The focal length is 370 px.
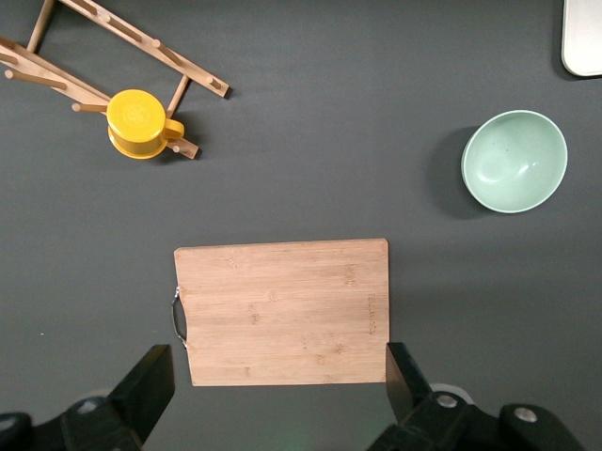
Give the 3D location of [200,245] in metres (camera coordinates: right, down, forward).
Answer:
(-0.163, 0.026, 0.578)

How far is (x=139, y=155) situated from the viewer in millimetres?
496

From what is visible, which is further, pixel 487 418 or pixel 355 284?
pixel 355 284

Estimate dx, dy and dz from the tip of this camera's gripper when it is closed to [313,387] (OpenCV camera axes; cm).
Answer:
(2.7, 20.5, 44.9)

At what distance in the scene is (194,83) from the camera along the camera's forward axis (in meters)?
0.532

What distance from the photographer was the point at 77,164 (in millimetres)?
563

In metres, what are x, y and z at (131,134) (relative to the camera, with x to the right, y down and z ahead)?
(-0.209, -0.115, 0.440)

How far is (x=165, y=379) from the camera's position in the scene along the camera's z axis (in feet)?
0.469

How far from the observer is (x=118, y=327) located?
0.612 meters

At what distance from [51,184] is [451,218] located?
24.59 inches

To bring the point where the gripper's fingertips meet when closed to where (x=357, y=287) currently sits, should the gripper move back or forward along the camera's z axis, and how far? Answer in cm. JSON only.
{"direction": "forward", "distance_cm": 40.1}

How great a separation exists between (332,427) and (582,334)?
43.3 centimetres

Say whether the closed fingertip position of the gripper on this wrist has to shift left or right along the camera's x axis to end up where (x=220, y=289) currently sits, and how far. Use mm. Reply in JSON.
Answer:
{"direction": "left", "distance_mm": 122}

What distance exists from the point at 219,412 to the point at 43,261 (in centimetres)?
38.9

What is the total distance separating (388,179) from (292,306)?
247 millimetres

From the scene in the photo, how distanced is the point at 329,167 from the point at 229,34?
23.8 centimetres

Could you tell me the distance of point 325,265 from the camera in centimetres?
56.1

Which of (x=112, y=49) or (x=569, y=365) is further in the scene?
(x=569, y=365)

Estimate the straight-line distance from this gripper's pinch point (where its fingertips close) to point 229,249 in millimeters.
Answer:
416

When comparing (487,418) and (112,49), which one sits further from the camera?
(112,49)

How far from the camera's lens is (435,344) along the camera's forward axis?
1.932ft

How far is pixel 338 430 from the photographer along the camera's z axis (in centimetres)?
62.7

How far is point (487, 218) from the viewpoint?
54.7cm

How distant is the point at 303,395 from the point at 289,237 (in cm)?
27.5

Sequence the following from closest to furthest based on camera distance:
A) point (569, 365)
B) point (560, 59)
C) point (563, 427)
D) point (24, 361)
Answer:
point (563, 427) < point (560, 59) < point (569, 365) < point (24, 361)

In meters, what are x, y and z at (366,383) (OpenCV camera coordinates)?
(0.104, 0.258, 0.607)

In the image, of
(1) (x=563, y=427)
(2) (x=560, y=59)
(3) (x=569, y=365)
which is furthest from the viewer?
(3) (x=569, y=365)
